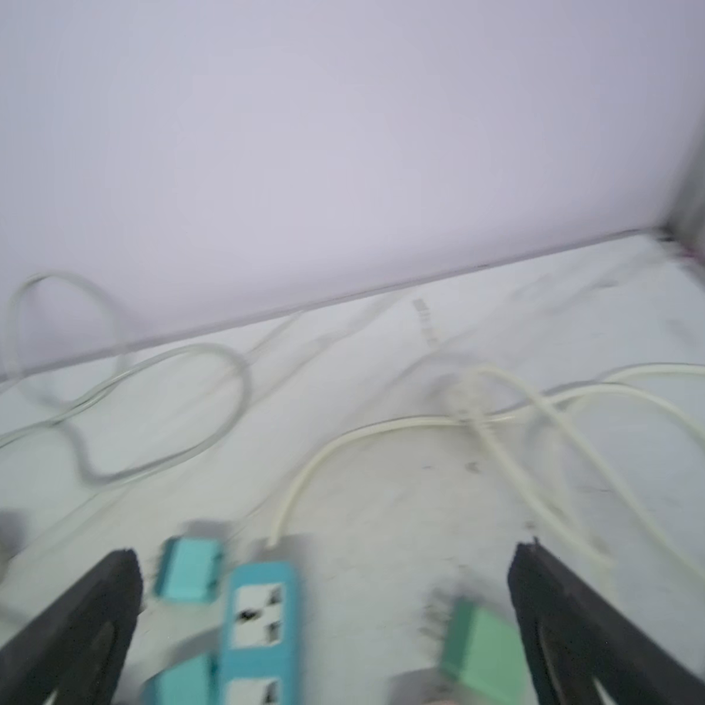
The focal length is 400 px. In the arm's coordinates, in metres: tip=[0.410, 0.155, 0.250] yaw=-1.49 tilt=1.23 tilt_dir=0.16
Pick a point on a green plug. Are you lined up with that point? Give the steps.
Green plug: pixel (477, 647)
Spot straight below the gripper: (397, 677)
Offset right in the picture: about 0.053 m
Offset up in the picture: about 0.011 m
Picture right, in the arm's axes = (cos(yaw), sin(yaw)) = (cos(-1.49), sin(-1.49)) = (0.081, -0.997)
Picture up, in the arm's axes = (-sin(yaw), cos(yaw)) = (0.997, 0.081)
Move = offset right * picture right + offset up * picture up = 0.053 * (0.081, -0.997) + 0.011 * (0.997, 0.081) = (0.015, -0.052) m
New position = tip + move = (0.410, 0.155) + (0.015, -0.052) = (0.425, 0.103) m
Length of the move = sqrt(0.015^2 + (-0.052)^2) = 0.054 m
Lined up (within 0.02 m)? 0.054 >= 0.02, so no
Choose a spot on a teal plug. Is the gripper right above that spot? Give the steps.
Teal plug: pixel (188, 570)
Spot straight below the gripper: (397, 677)
Offset right in the picture: about -0.148 m
Offset up in the picture: about 0.062 m
Picture right, in the arm's axes = (cos(yaw), sin(yaw)) = (cos(-1.49), sin(-1.49)) = (0.081, -0.997)
Picture up, in the arm's axes = (-sin(yaw), cos(yaw)) = (0.997, 0.081)
Move = offset right * picture right + offset up * picture up = -0.148 * (0.081, -0.997) + 0.062 * (0.997, 0.081) = (0.050, 0.153) m
New position = tip + move = (0.410, 0.155) + (0.050, 0.153) = (0.460, 0.308) m
Length of the move = sqrt(0.050^2 + 0.153^2) = 0.161 m
Lined up (within 0.02 m)? 0.161 >= 0.02, so no
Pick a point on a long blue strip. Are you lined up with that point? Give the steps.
Long blue strip: pixel (257, 615)
Spot straight below the gripper: (397, 677)
Offset right in the picture: about -0.088 m
Offset up in the picture: about 0.031 m
Picture right, in the arm's axes = (cos(yaw), sin(yaw)) = (cos(-1.49), sin(-1.49)) = (0.081, -0.997)
Picture up, in the arm's axes = (-sin(yaw), cos(yaw)) = (0.997, 0.081)
Move = offset right * picture right + offset up * picture up = -0.088 * (0.081, -0.997) + 0.031 * (0.997, 0.081) = (0.024, 0.090) m
New position = tip + move = (0.410, 0.155) + (0.024, 0.090) = (0.434, 0.245) m
Length of the move = sqrt(0.024^2 + 0.090^2) = 0.093 m
Lined up (within 0.02 m)? 0.093 >= 0.02, so no
